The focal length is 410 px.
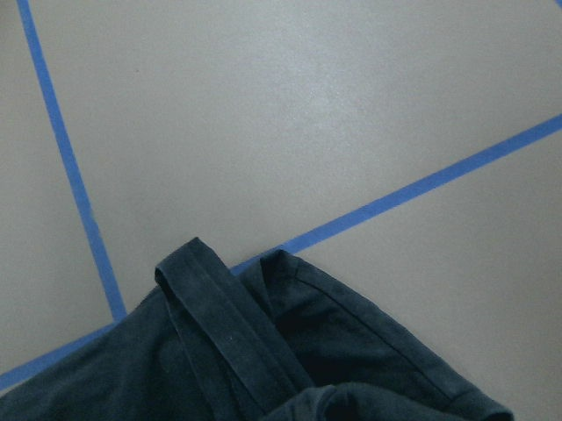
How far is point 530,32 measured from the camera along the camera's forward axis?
306mm

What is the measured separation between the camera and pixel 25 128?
1.068ft

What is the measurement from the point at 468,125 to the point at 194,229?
20.8cm

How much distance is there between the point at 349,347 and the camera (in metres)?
0.246

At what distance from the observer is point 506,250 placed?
0.263 metres

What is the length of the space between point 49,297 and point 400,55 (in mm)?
311

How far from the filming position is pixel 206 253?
27.2cm

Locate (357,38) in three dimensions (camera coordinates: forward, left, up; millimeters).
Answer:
(320, -60, 135)

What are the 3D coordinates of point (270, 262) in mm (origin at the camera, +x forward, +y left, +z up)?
(268, 8, -35)

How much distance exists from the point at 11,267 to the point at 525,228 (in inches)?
14.01

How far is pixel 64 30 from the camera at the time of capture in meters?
0.352

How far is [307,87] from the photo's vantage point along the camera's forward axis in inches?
12.27

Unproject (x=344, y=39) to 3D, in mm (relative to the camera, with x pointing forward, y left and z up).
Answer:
(321, -49, 135)

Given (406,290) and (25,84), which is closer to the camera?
(406,290)

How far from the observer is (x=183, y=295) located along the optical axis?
0.941 ft

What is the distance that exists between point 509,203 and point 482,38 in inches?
5.20

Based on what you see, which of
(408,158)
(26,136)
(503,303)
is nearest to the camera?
(503,303)

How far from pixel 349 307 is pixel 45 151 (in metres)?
0.259

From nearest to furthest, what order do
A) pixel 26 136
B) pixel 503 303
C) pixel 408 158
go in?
pixel 503 303
pixel 408 158
pixel 26 136

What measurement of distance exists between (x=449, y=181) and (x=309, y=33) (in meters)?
0.160

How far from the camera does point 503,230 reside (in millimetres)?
267

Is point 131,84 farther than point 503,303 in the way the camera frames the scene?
Yes

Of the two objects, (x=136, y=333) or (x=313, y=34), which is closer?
(x=136, y=333)
